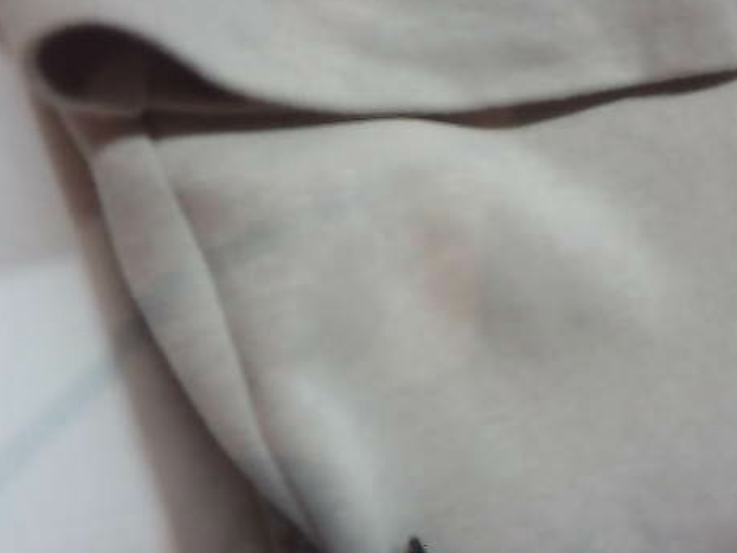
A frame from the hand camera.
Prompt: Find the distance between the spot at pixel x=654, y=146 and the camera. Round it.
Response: ~0.15m.

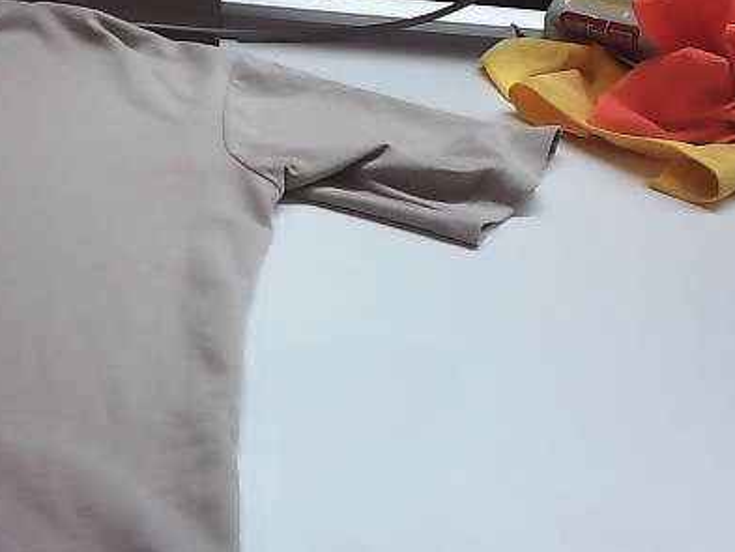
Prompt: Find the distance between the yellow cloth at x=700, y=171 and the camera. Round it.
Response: ~0.56m.

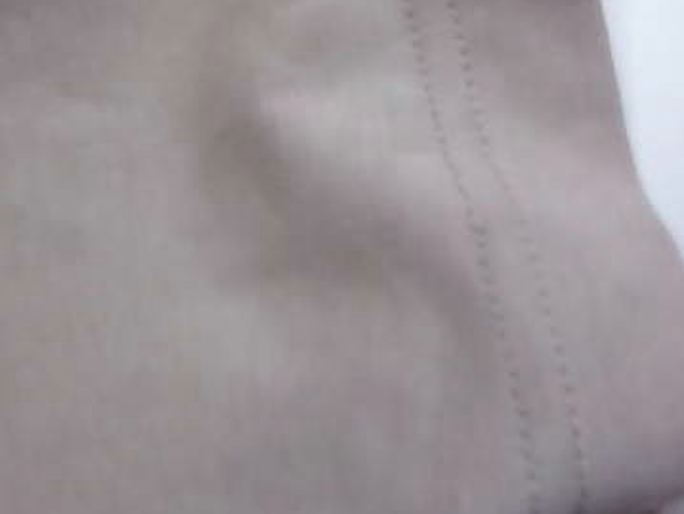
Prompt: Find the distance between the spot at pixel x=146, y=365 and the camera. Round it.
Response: ~0.13m.

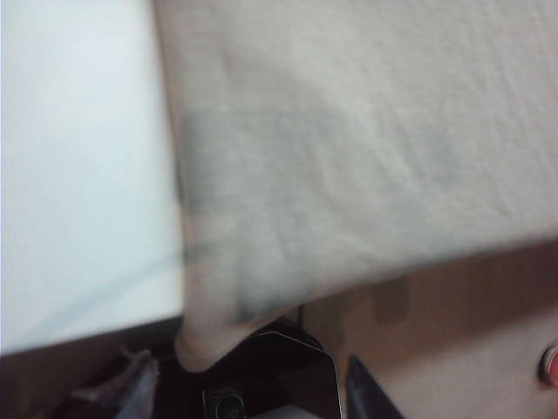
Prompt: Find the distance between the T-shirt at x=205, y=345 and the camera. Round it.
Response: ~0.11m.

